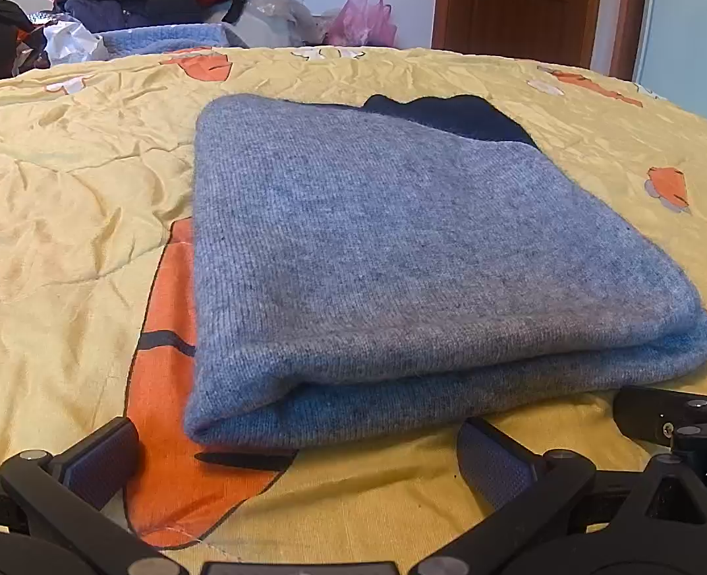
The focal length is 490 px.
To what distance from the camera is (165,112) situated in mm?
399

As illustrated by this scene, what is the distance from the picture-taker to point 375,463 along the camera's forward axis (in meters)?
0.14

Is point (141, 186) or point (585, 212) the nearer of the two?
point (585, 212)

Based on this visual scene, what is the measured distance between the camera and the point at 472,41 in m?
2.25

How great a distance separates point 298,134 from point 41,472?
0.629 ft

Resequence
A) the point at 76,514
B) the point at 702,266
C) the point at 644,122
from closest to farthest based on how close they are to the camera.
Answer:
the point at 76,514, the point at 702,266, the point at 644,122

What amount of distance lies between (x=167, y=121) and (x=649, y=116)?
2.063 ft

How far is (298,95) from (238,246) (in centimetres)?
34.8

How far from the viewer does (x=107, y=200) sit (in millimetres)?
259

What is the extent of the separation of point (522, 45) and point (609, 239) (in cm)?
255.2

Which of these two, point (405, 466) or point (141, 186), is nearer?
point (405, 466)

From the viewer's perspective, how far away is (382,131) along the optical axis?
246mm

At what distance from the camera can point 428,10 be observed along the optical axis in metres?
2.18

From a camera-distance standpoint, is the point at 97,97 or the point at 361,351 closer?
the point at 361,351

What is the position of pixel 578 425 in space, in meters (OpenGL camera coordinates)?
(0.081, -0.047, -0.157)

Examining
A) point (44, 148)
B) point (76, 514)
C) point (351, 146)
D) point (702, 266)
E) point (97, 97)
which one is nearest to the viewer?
point (76, 514)

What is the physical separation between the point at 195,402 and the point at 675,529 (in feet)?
0.39

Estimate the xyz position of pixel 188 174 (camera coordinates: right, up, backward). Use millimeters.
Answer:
(-100, 70, -286)

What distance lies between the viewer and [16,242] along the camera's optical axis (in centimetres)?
21.8

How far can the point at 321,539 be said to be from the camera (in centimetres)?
11.9

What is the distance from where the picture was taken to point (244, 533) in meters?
0.12

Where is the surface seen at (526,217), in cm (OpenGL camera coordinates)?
(7.9, 3.2, -21.4)

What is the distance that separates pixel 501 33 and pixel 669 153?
7.137ft
